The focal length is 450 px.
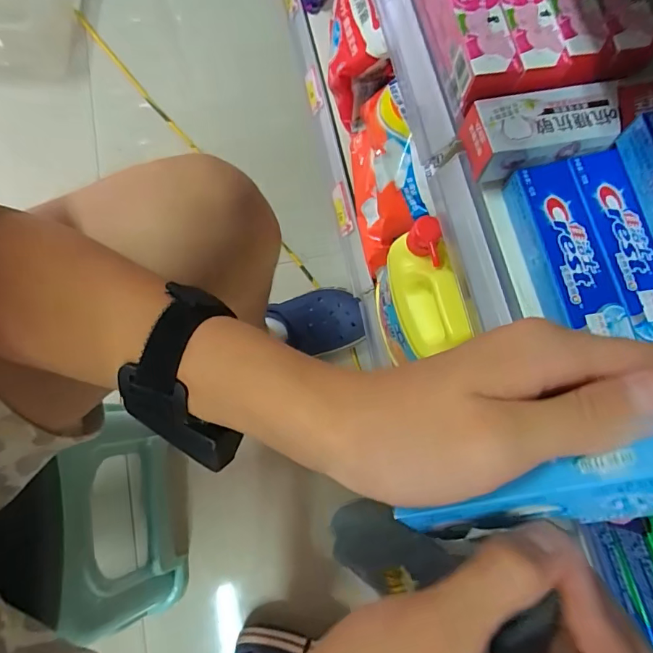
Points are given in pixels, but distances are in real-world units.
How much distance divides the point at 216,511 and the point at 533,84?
0.785 meters

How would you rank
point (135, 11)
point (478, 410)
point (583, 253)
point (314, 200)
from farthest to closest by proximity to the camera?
point (314, 200) > point (135, 11) > point (583, 253) > point (478, 410)

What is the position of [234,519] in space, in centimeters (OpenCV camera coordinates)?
(-16.6, 34.7, 80.6)

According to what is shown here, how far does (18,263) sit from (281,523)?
69.0cm

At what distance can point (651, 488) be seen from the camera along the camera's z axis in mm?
148

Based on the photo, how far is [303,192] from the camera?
169.9 cm

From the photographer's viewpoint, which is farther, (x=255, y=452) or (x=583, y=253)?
(x=255, y=452)

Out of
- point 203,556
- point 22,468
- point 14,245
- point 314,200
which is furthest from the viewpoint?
point 314,200

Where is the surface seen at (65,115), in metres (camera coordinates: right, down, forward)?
(-0.614, -0.497, 1.054)

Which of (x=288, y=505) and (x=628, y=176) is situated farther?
(x=288, y=505)

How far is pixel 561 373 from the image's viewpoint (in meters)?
0.159

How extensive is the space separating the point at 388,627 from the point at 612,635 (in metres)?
0.074

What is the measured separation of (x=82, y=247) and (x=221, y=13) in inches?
52.96

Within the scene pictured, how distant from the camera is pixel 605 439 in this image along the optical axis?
0.147m

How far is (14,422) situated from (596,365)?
383 millimetres

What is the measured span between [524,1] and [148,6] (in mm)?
1303

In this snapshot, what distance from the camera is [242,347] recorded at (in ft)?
0.657

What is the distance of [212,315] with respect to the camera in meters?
0.213

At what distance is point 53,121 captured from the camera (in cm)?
107.0

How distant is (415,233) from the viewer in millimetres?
459

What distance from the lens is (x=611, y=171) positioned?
0.327 meters

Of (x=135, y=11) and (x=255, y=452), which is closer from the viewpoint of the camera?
(x=255, y=452)

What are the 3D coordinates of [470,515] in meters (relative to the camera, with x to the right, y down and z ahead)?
(0.059, 0.077, 0.183)
